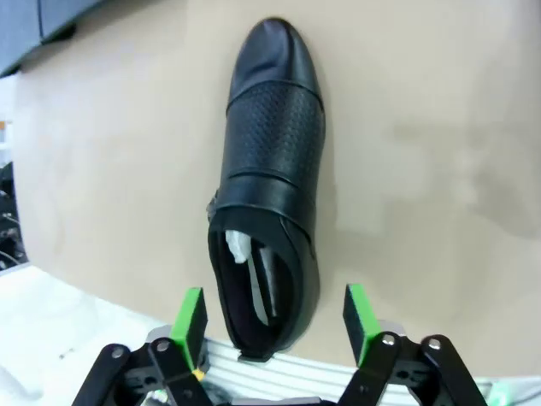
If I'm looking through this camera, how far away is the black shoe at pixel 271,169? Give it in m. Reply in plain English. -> Maybe 0.204 metres.
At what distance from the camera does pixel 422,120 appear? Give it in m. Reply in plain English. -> Around 0.223 metres.
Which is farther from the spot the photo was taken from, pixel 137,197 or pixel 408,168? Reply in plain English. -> Pixel 137,197 sits farther back.
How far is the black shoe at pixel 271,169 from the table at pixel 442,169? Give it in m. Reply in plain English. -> I'd say 0.140 metres.
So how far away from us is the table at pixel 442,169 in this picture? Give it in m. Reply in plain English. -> 0.224 metres from the camera.
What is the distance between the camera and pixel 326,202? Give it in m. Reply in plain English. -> About 0.266 metres.
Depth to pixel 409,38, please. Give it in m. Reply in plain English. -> The depth is 0.213 metres.
